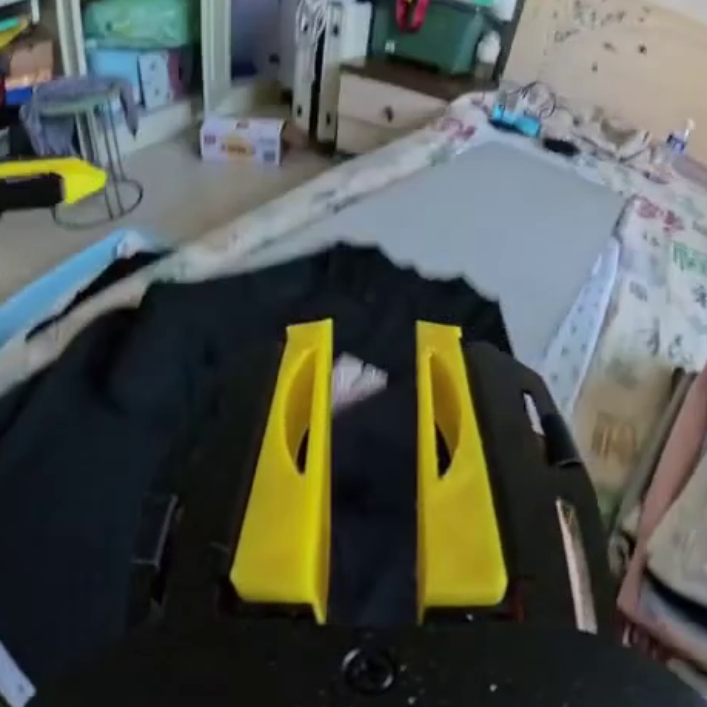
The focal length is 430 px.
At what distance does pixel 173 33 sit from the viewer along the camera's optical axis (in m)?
1.65

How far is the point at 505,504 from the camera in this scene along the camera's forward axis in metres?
0.07

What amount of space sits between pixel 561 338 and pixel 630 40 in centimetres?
158.3

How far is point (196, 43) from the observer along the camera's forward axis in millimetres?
1827

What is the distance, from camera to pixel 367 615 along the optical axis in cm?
33.4

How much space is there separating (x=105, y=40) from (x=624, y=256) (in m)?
2.20

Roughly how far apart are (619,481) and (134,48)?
241.3 cm

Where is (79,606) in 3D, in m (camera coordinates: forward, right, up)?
(0.308, -0.246, -0.224)

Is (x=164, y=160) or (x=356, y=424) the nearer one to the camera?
(x=356, y=424)

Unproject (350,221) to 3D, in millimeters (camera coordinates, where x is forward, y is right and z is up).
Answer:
(772, -7, 242)

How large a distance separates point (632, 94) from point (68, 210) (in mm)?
2381

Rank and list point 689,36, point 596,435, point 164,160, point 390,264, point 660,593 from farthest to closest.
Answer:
point 164,160 → point 689,36 → point 390,264 → point 596,435 → point 660,593

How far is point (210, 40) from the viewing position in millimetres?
1713

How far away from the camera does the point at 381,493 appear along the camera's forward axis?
1.331ft

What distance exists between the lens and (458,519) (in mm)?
69

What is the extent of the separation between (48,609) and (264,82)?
278.3 centimetres

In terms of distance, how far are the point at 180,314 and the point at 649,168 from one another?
154.5cm

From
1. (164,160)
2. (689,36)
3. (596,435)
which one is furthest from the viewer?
(164,160)

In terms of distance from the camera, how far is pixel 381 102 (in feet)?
5.05

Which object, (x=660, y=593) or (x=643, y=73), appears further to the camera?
(x=643, y=73)

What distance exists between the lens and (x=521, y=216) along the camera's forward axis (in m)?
0.86

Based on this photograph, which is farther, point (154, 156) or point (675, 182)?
point (154, 156)

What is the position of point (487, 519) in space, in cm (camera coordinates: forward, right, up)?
(6.8, 2.2, -2.8)
